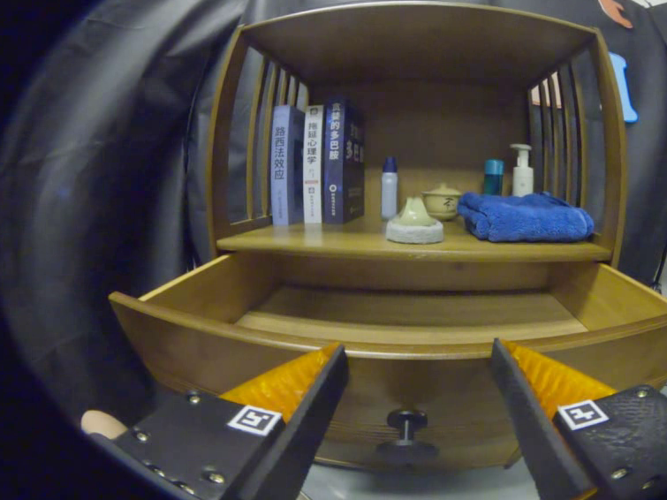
(1) If I'm looking through this camera, how far away is the teal cylindrical container at x=494, y=177?
Options: 12cm | 24cm | 6cm | 48cm
Solution: 48cm
(2) Tell me the distance between the folded blue towel at x=526, y=216 and the point at x=464, y=420.
Options: 29cm | 55cm
Solution: 29cm
(3) how far apart the blue cap at x=390, y=164 and the small pot at x=442, y=204
Options: 14cm | 25cm | 7cm | 4cm
Solution: 14cm
